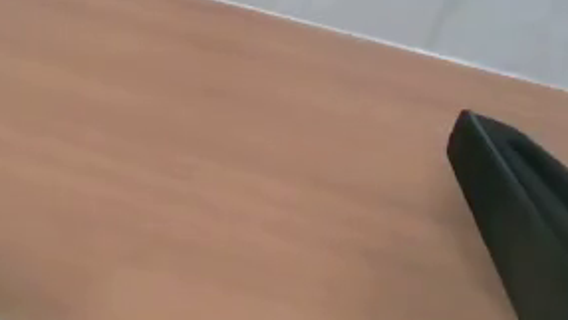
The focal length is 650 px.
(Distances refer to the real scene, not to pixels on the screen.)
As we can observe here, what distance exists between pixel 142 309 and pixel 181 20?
1.381 feet

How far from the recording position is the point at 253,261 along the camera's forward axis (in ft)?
1.785

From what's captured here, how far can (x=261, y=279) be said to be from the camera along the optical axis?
533 mm

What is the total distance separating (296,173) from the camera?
0.637 meters

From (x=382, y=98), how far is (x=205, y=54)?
0.676ft

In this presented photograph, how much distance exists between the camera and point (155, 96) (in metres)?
0.665

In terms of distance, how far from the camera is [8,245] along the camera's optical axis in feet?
1.561

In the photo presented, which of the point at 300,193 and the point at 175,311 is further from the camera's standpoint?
the point at 300,193

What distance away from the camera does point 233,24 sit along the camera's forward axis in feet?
2.630

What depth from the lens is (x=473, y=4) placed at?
864mm

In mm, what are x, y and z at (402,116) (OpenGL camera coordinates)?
(126, 48, -751)

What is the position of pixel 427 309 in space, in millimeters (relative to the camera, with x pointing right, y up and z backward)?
(112, -119, -544)

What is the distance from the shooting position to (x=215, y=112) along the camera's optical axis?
2.201 ft

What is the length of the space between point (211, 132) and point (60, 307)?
25.5cm

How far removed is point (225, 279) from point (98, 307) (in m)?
0.108

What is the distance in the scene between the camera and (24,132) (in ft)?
1.883

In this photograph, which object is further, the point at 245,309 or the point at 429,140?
the point at 429,140

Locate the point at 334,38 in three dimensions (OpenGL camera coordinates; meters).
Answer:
(0.059, 0.150, -0.830)

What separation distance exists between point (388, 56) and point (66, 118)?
0.414 meters

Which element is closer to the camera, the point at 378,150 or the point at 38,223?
the point at 38,223

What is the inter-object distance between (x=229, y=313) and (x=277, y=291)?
51mm
